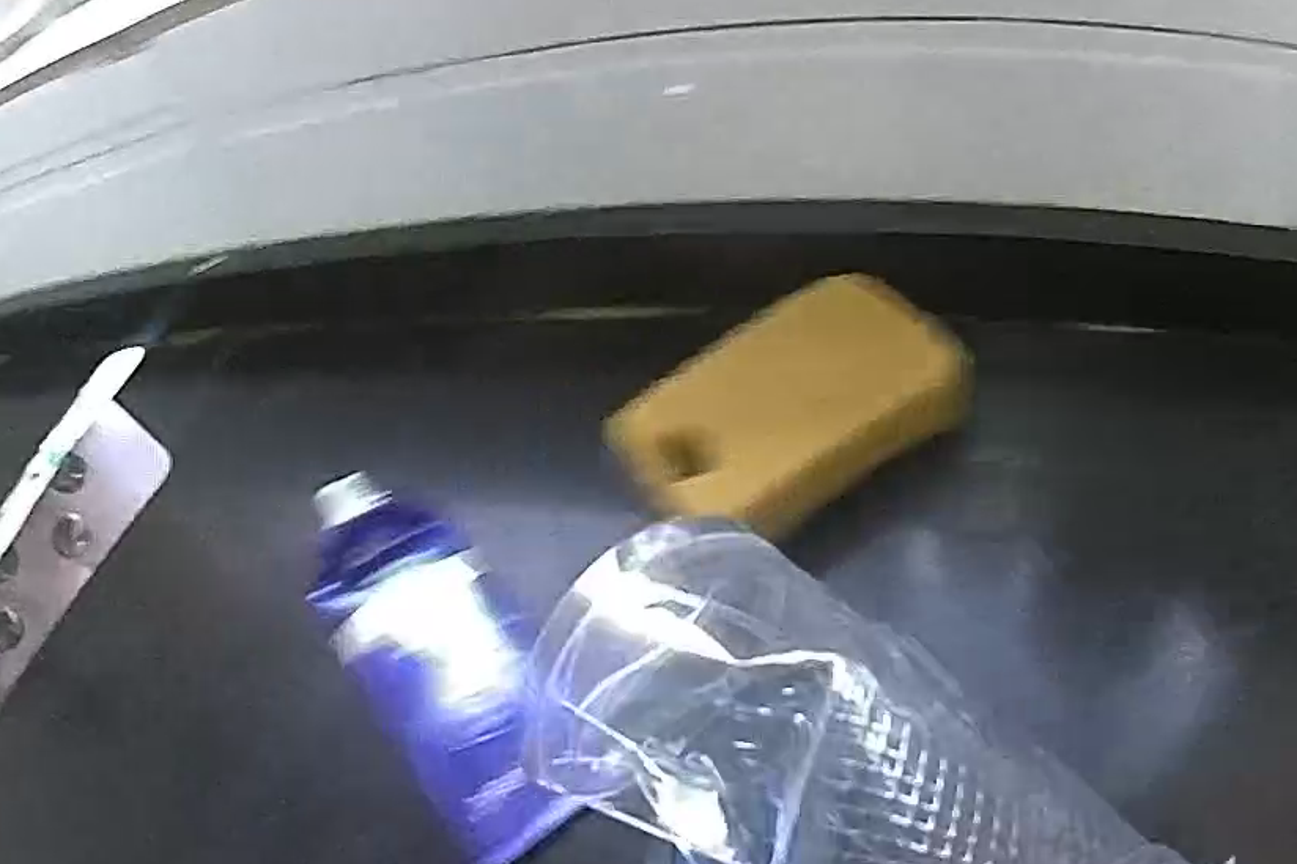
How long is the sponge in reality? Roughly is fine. 11 cm.
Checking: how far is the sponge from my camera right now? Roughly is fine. 30 cm.
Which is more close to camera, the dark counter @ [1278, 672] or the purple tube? The dark counter.
